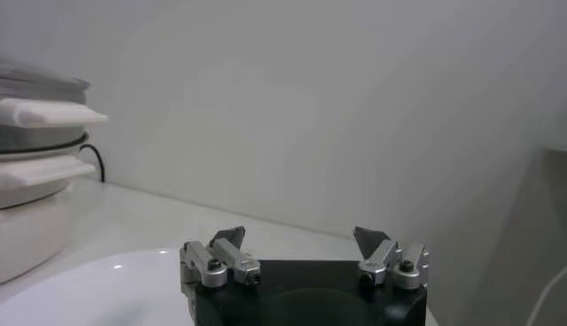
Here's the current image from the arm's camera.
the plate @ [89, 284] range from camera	0.31m
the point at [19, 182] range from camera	0.27m
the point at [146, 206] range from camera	0.57m
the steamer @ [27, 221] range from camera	0.31m
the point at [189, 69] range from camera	0.59m
